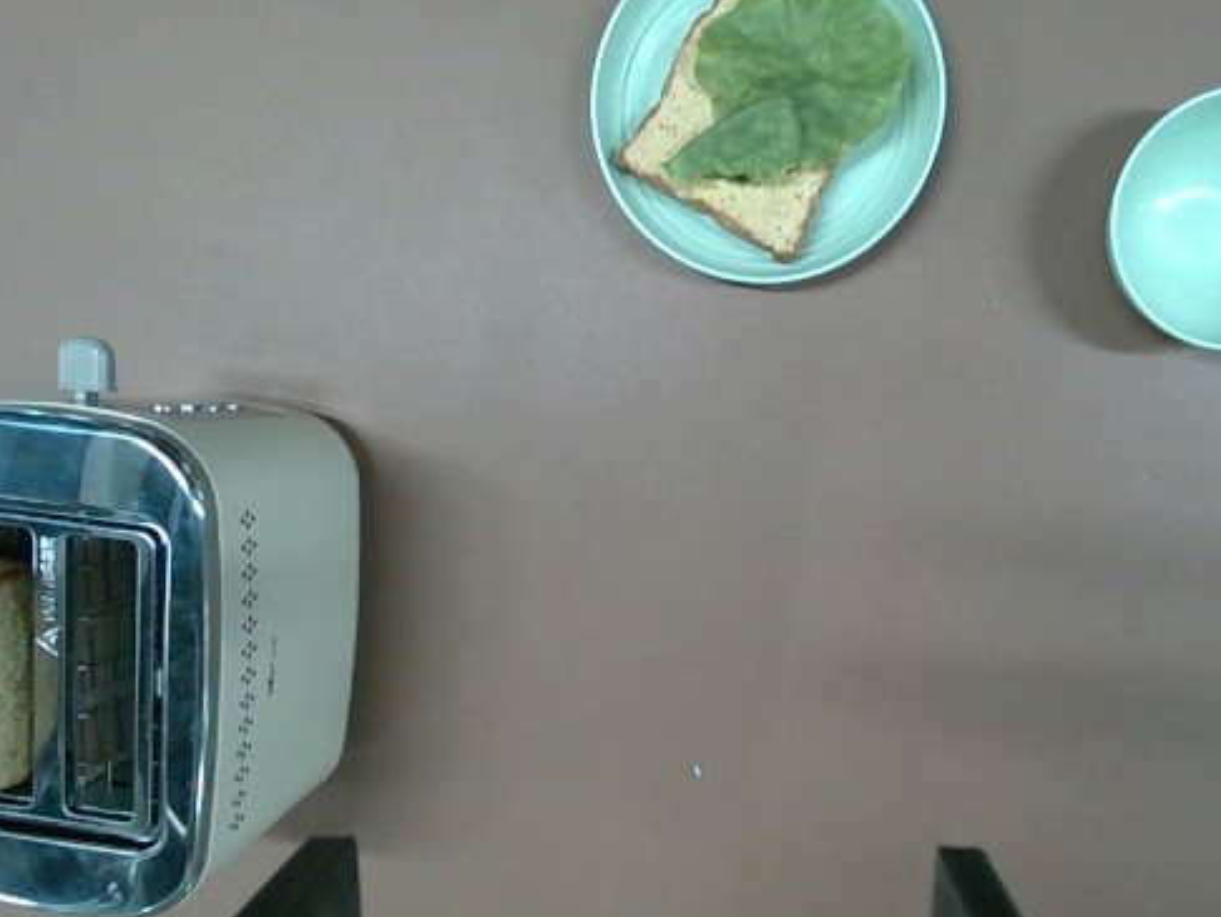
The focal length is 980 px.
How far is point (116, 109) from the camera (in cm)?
59.2
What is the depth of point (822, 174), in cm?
54.5
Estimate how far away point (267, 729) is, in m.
0.513
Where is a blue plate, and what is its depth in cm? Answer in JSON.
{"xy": [878, 182], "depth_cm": 55.3}
